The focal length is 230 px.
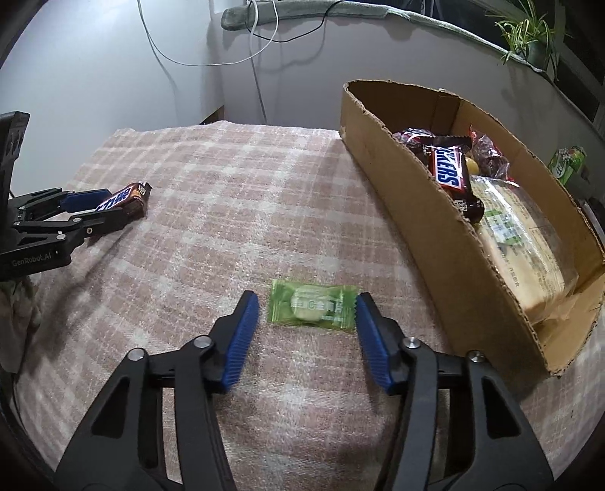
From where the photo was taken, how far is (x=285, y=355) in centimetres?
10.6

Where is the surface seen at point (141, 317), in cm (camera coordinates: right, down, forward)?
(-10.1, 4.9, 11.4)

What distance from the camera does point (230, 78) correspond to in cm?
54.5

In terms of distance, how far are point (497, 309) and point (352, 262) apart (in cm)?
8.9

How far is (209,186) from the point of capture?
0.182 meters

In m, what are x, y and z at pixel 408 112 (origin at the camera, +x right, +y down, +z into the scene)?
(0.116, -0.140, 0.213)

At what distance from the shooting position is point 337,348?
4.27 inches

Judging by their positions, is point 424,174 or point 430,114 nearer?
point 424,174

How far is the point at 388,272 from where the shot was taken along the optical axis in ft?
0.440

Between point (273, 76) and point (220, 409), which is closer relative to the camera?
point (220, 409)

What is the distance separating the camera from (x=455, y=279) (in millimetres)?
91

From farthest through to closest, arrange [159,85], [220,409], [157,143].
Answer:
1. [159,85]
2. [157,143]
3. [220,409]

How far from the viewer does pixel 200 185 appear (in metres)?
0.183

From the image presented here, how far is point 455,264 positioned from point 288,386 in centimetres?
9.7

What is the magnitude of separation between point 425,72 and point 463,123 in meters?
0.352

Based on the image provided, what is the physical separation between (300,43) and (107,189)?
549 millimetres

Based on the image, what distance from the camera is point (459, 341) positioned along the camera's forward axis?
93mm

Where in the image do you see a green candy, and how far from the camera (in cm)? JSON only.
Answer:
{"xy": [313, 305], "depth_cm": 12.1}

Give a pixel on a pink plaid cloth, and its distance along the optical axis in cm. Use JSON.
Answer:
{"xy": [235, 196], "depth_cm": 17.3}
